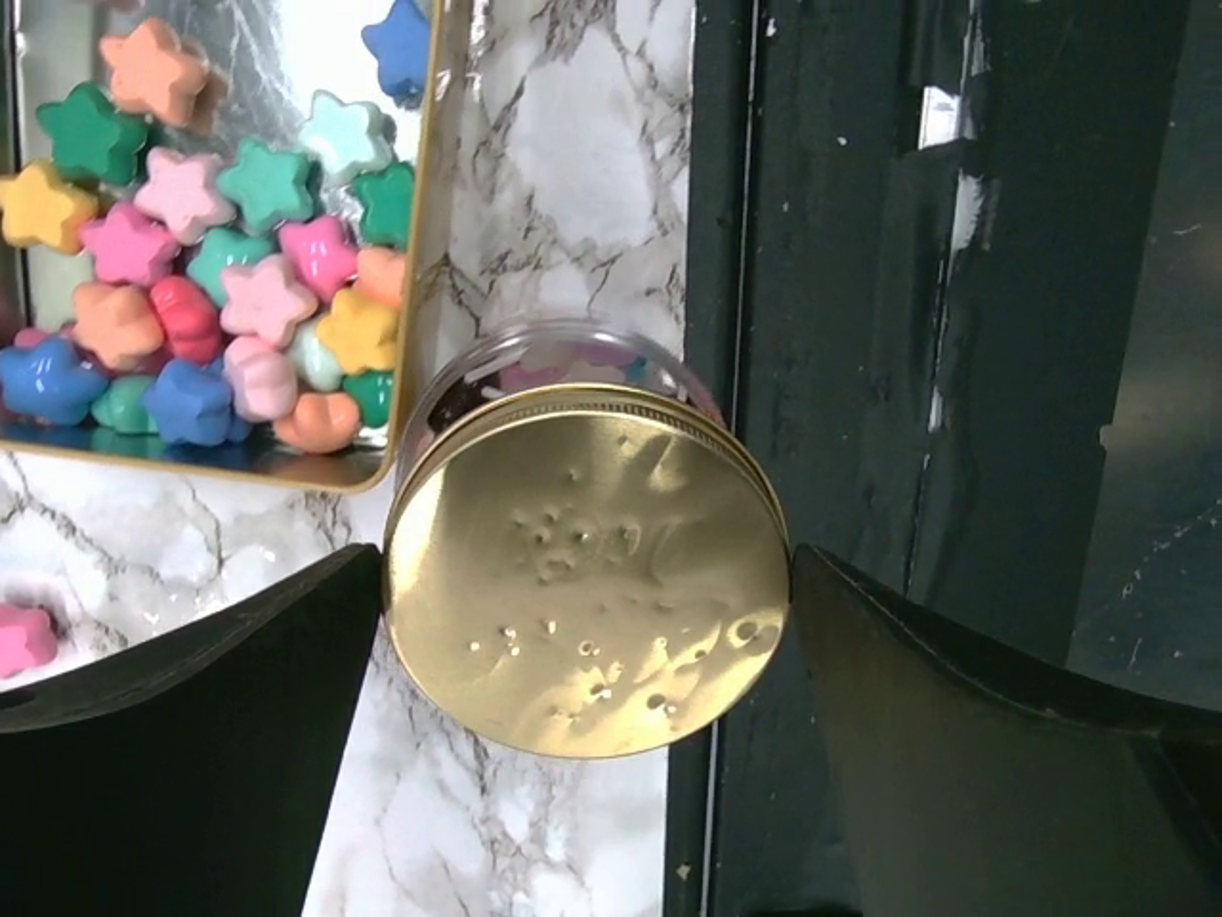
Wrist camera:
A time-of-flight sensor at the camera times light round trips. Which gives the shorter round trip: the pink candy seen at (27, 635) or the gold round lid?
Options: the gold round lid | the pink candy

the gold round lid

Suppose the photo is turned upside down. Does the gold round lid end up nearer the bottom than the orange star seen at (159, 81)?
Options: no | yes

no

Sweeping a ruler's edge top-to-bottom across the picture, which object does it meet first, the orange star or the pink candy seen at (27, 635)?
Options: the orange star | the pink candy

the orange star

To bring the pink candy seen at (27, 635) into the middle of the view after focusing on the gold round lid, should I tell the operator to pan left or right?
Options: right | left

left

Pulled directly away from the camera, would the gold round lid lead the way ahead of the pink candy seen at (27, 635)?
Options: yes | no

no

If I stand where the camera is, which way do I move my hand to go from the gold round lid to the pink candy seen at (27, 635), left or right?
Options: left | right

left

